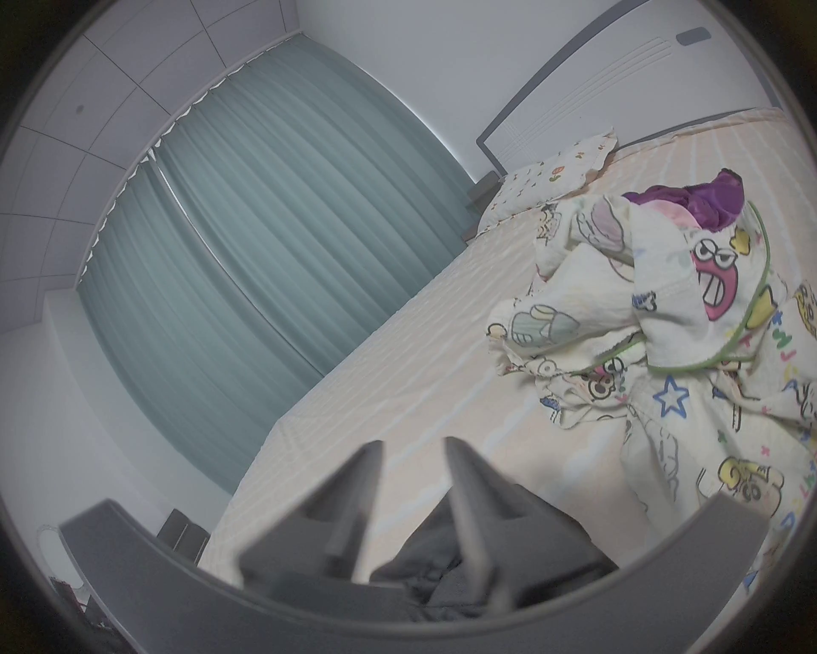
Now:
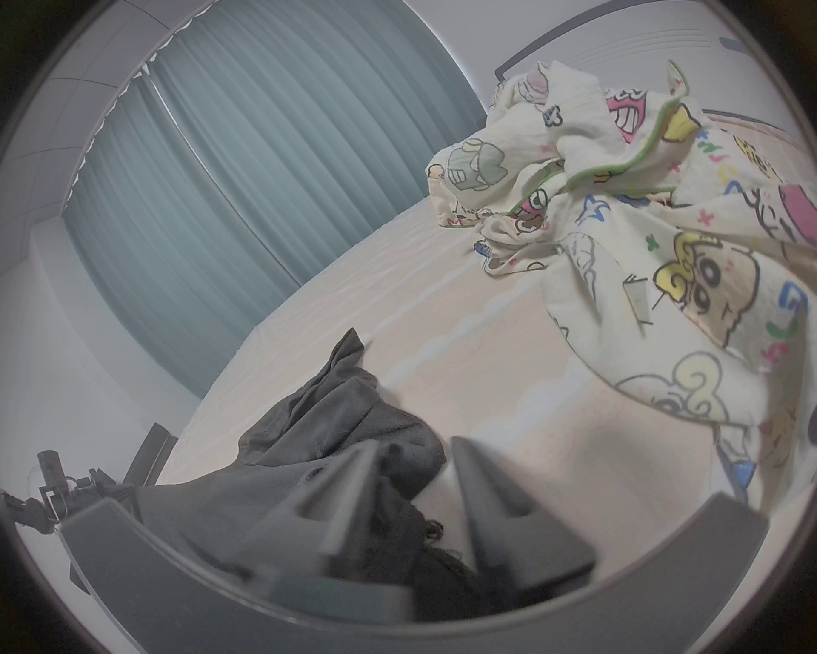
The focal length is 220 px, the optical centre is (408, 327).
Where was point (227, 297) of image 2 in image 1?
[247, 389]
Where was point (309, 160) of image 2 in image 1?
[317, 252]
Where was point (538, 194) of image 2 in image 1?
[613, 362]
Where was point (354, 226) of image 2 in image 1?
[369, 312]
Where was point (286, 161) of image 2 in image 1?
[295, 254]
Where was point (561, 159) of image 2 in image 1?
[641, 332]
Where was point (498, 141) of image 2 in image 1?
[574, 312]
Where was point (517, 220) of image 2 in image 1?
[589, 382]
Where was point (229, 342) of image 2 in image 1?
[252, 433]
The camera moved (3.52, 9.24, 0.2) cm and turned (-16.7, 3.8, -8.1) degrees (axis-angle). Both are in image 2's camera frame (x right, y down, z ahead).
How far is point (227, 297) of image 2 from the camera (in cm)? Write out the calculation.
In image 1: (247, 389)
Lens distortion: too large to triangulate
Depth by eye ≈ 130.1 cm
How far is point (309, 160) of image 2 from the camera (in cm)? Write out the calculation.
In image 1: (317, 252)
Lens distortion: too large to triangulate
Depth by eye ≈ 103.8 cm
